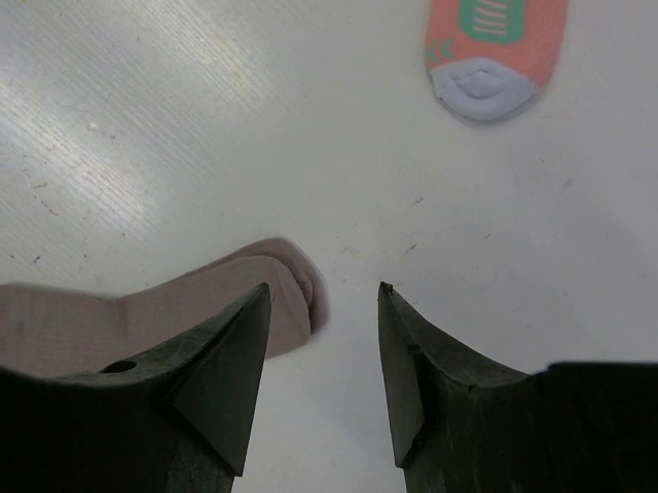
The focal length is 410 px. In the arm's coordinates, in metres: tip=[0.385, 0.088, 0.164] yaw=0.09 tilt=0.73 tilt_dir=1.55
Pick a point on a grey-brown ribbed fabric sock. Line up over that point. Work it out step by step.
Grey-brown ribbed fabric sock: pixel (56, 333)
Going straight down, the gripper lands at: (311, 238)
Error right in the image: about -0.184 m
Error up in the image: about -0.065 m
Image right, in the arm's axes = (cos(yaw), sin(yaw)) = (cos(0.09), sin(0.09)) = (0.996, 0.090)
Image up, in the arm's axes = (-sin(yaw), cos(yaw)) = (-0.090, 0.996)
Move = error right * image right + error up * image up = -0.184 * (0.996, 0.090) + (-0.065) * (-0.090, 0.996) = (-0.177, -0.081) m
Target = tip + move = (0.385, 0.088) + (-0.177, -0.081) = (0.208, 0.007) m
Distance to move = sqrt((-0.177)^2 + (-0.081)^2) = 0.195 m
Already lined up (within 0.02 m)? 0.195 >= 0.02, so no
